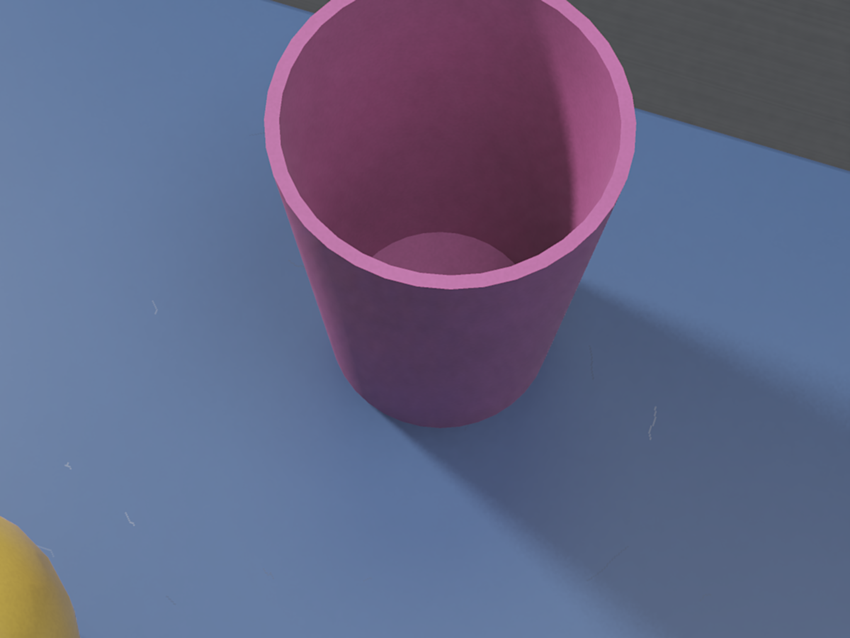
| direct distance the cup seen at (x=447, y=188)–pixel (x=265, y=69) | 6.9 centimeters |
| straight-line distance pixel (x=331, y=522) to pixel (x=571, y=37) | 13.2 centimeters |
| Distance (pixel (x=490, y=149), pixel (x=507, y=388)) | 5.5 centimeters |
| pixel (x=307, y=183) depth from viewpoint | 52.4 centimeters |
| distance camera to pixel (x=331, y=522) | 55.9 centimeters |
